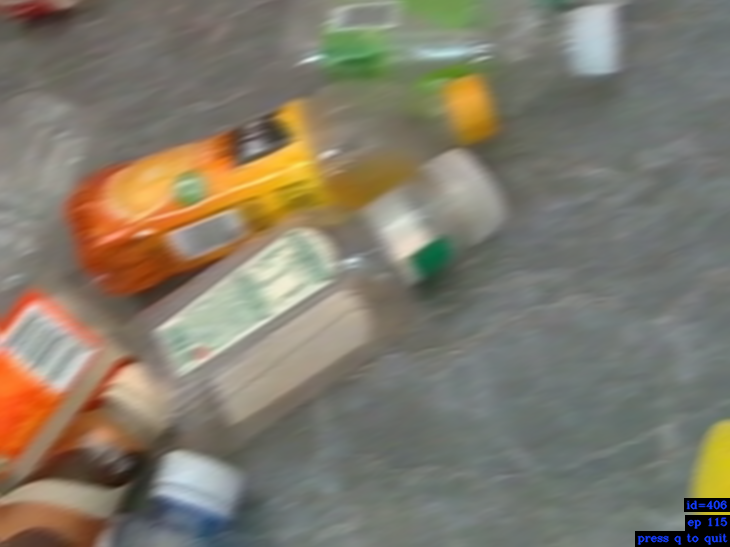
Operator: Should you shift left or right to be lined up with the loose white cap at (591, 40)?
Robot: Relative to my fingers, the loose white cap at (591, 40) is on my right.
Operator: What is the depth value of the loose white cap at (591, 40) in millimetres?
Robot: The loose white cap at (591, 40) lies at roughly 366 mm from the camera.
